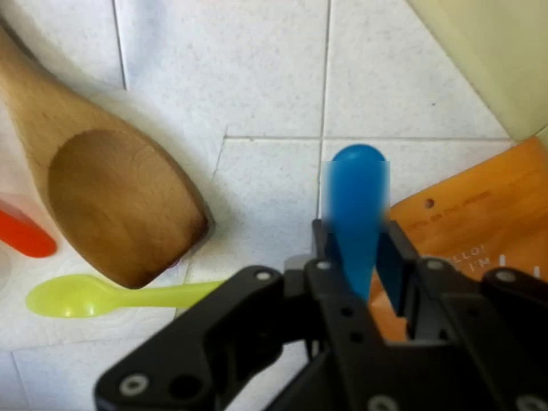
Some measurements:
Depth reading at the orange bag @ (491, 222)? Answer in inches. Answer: 9 inches
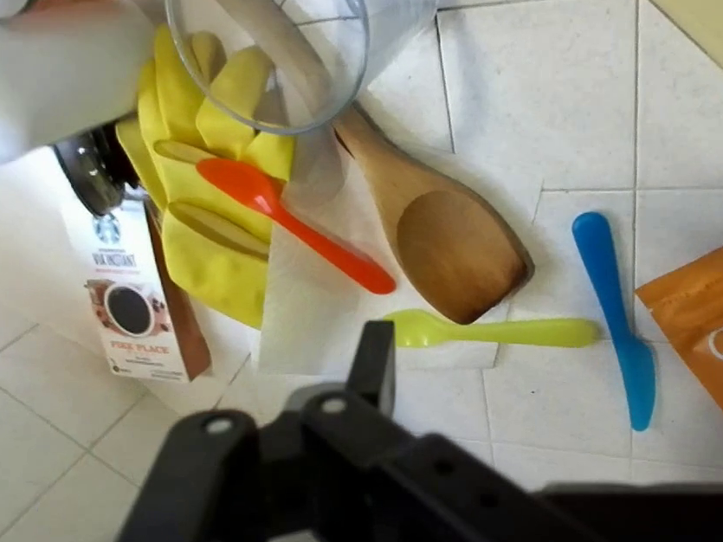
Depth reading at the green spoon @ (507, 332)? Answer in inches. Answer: 17 inches
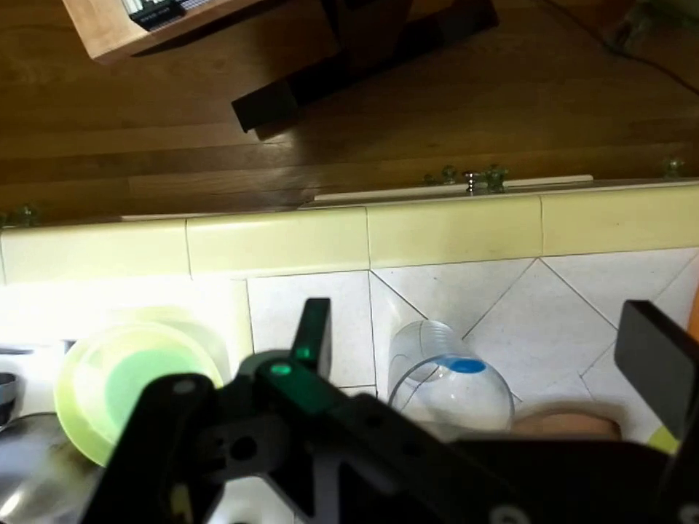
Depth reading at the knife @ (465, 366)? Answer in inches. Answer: 14 inches
